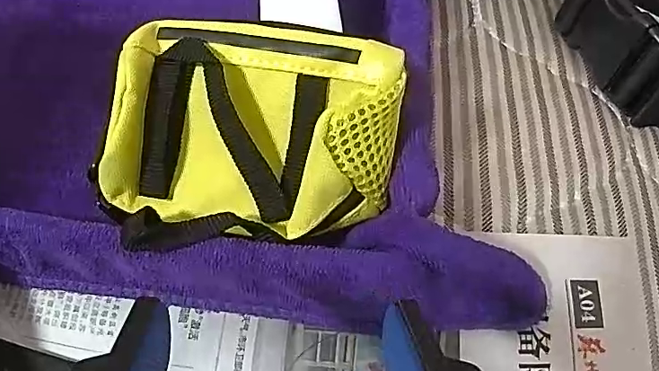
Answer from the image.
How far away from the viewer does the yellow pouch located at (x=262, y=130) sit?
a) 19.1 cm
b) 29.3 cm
a
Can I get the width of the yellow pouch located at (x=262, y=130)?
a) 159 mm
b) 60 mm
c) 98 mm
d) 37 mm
c
